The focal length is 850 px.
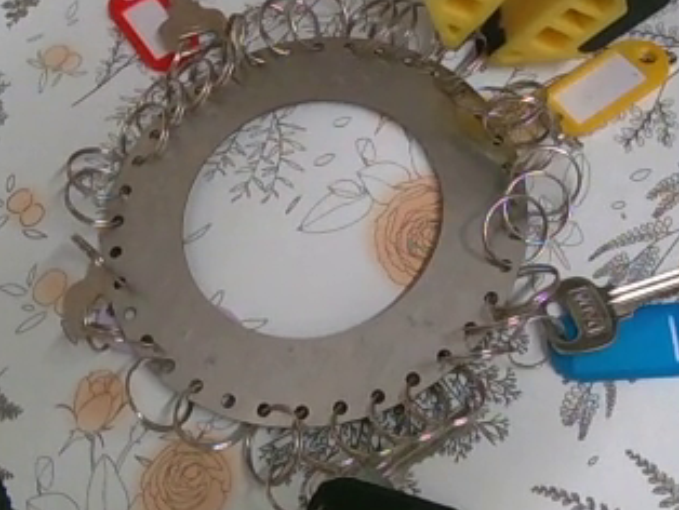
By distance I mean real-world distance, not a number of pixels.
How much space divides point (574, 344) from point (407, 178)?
78 millimetres

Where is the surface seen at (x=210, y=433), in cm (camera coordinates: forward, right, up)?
(25.9, -3.8, -5.3)

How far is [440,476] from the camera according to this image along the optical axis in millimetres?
241

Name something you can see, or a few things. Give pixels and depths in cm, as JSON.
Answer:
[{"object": "yellow tag", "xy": [602, 85], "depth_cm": 27.6}]

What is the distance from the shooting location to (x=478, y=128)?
0.281 meters

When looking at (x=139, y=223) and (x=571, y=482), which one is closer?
(x=571, y=482)

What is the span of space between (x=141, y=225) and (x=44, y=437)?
0.241ft

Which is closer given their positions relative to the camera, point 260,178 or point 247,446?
point 247,446

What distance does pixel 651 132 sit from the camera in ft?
0.884

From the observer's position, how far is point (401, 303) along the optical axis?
0.263m

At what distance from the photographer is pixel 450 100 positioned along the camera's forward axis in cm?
28.6

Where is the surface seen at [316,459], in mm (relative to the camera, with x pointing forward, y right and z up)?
(250, -6, -59)

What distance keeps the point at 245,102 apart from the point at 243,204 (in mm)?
40

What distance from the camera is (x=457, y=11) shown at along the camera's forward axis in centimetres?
26.2

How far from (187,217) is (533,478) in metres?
0.140

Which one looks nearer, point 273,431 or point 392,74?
point 273,431

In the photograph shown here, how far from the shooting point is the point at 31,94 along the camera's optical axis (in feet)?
1.055

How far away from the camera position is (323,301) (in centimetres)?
26.8
